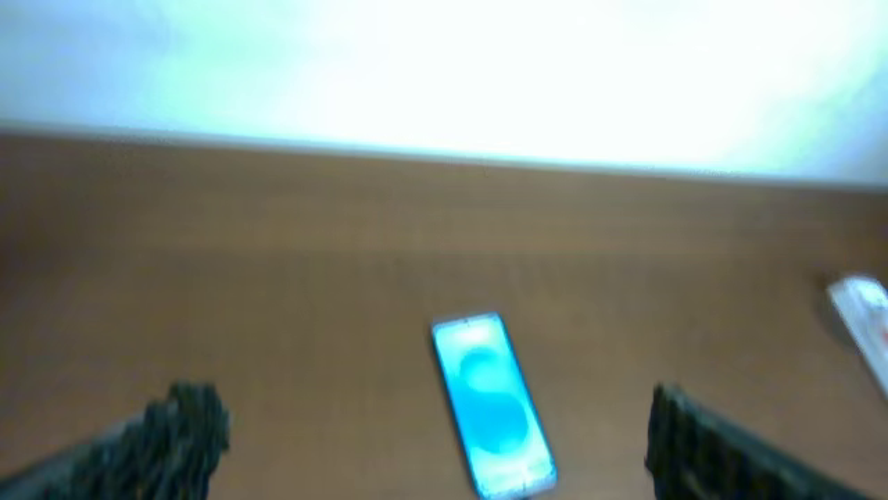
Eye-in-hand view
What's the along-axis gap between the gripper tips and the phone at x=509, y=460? 198 millimeters
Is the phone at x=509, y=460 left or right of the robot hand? right
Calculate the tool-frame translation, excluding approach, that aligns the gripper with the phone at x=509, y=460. 56 millimeters to the right, 261 millimeters down
